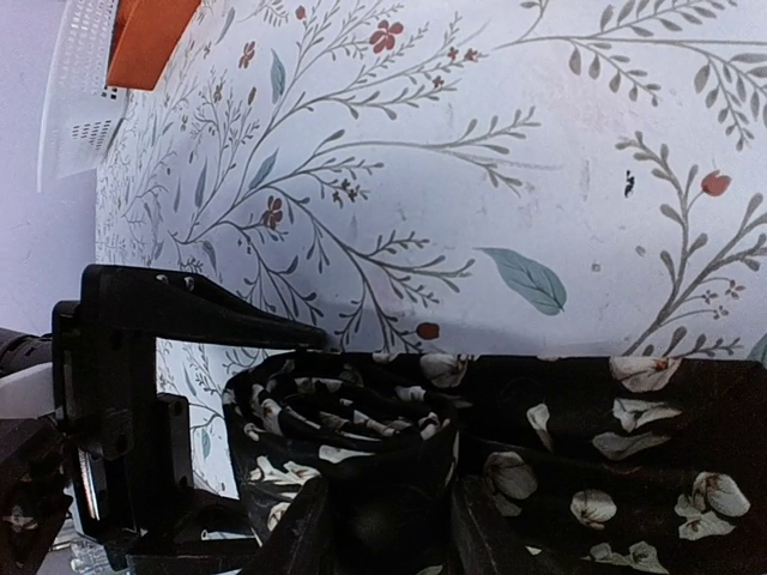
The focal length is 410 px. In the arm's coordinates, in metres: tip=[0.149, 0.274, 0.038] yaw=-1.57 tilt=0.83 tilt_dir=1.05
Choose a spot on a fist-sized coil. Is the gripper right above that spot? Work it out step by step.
Fist-sized coil: at (346, 407)
Where the gripper would land: (391, 494)
Offset right in the picture ≈ -0.017 m
Offset up in the picture ≈ 0.019 m
Picture right, in the arm's axes = (cos(yaw), sin(yaw)) = (cos(-1.57), sin(-1.57)) = (0.001, -1.000)
Picture up, in the arm's axes = (-sin(yaw), cos(yaw)) = (1.000, 0.001)
Move = offset right × picture right + offset up × picture up = -0.017 × (0.001, -1.000) + 0.019 × (1.000, 0.001) = (0.019, 0.017) m
Target = tip + move = (0.149, 0.274) + (0.019, 0.017) = (0.168, 0.291) m
Length of the move = √(0.019² + 0.017²) = 0.025 m
Lined up (within 0.02 m)? 0.025 ≥ 0.02, so no
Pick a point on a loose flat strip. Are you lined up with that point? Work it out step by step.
Loose flat strip: at (622, 442)
Where the gripper would land: (391, 494)
Offset right in the picture ≈ 0.049 m
Offset up in the picture ≈ 0.018 m
Picture right, in the arm's axes = (cos(yaw), sin(yaw)) = (cos(-1.57), sin(-1.57)) = (0.001, -1.000)
Picture up, in the arm's axes = (-sin(yaw), cos(yaw)) = (1.000, 0.001)
Move = offset right × picture right + offset up × picture up = 0.049 × (0.001, -1.000) + 0.018 × (1.000, 0.001) = (0.018, -0.049) m
Target = tip + move = (0.149, 0.274) + (0.018, -0.049) = (0.167, 0.225) m
Length of the move = √(0.018² + (-0.049)²) = 0.052 m
Lined up (within 0.02 m)? 0.052 ≥ 0.02, so no
